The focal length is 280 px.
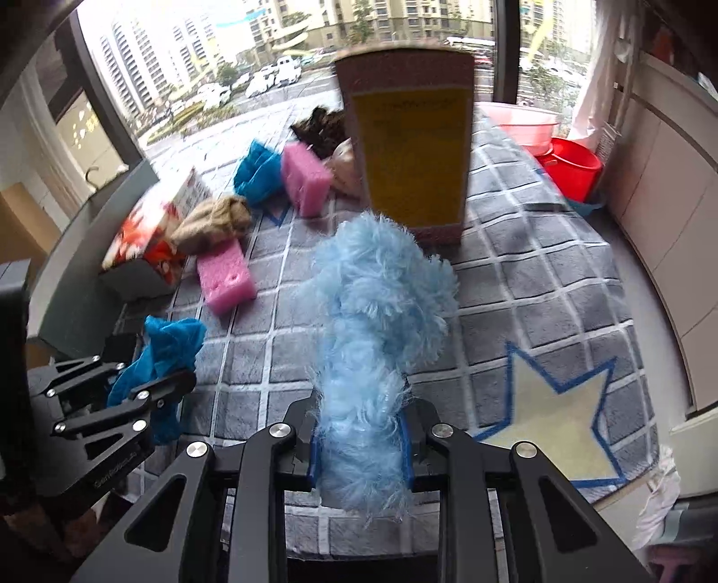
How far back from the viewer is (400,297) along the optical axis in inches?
4.20

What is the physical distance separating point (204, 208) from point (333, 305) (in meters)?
0.221

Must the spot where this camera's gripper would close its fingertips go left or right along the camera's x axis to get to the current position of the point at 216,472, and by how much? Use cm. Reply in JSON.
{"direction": "left", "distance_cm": 4.3}

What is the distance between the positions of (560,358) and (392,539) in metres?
0.154

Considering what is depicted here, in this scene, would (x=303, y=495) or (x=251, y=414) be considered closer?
(x=303, y=495)

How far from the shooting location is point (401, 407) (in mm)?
93

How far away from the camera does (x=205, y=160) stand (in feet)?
1.424

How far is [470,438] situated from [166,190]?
14.70 inches

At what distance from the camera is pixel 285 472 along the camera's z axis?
66 mm

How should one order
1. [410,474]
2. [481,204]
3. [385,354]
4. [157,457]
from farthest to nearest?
[481,204]
[157,457]
[385,354]
[410,474]

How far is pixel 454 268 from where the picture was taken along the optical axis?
0.207m

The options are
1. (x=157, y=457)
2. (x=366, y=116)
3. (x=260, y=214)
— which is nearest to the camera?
(x=366, y=116)

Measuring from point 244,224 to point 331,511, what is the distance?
0.826 ft

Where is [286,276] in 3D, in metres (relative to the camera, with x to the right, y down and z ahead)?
(-0.063, -0.026, 0.229)

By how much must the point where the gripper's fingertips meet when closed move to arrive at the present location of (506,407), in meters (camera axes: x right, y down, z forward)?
(0.088, 0.025, 0.017)

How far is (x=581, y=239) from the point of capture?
0.188 m

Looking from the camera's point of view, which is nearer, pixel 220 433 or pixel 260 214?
pixel 220 433

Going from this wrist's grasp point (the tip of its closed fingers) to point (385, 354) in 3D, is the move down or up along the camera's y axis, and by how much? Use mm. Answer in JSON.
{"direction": "up", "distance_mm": 19}

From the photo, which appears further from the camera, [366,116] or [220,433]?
[220,433]

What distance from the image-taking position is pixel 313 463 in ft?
0.234

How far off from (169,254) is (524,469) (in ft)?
1.036

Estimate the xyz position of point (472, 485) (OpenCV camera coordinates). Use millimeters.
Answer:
(28, 44, 55)

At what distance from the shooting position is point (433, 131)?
0.136 m

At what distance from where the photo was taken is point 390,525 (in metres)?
0.123

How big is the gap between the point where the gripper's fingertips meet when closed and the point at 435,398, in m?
0.058

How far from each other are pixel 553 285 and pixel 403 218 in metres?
0.128

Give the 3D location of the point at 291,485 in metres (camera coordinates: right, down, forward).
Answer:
(-0.020, 0.051, 0.067)
